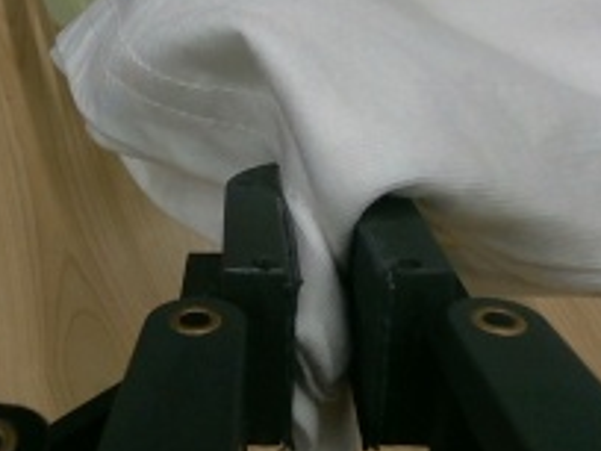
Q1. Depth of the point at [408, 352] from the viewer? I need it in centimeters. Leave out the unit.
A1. 7.8

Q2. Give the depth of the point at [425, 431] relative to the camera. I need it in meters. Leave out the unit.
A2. 0.082

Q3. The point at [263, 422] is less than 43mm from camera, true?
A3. no

